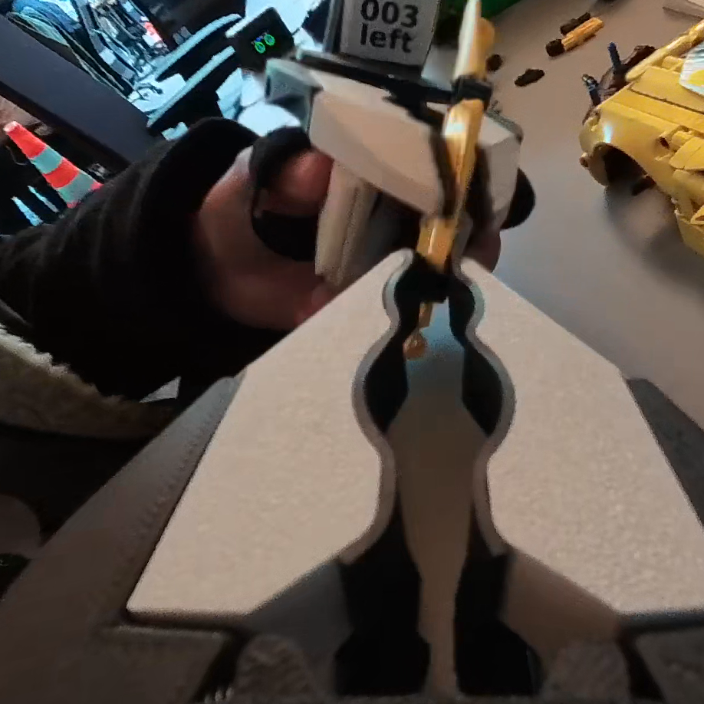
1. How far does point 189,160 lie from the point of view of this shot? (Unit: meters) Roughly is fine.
0.31 m
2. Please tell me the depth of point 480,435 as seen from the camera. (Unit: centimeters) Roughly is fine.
24 cm
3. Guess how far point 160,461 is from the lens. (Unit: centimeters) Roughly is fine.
9 cm
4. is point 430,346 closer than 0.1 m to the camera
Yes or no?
no
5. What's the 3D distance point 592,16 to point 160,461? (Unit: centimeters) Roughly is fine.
49 cm
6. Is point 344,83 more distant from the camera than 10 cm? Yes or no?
yes
